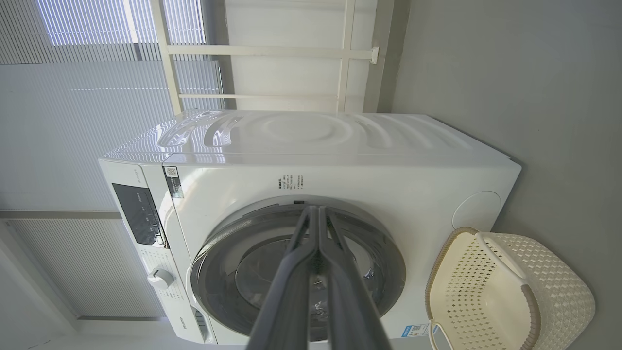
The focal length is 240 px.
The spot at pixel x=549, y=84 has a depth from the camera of 15.7 inches.
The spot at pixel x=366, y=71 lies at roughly 44.5 inches from the camera.
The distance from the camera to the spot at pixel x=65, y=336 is 68.1 inches.
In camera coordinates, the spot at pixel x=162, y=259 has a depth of 20.0 inches.
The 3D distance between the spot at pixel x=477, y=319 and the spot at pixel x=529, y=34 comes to 24.1 inches.
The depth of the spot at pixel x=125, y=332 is 70.7 inches.
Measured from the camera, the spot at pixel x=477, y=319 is 20.5 inches away.
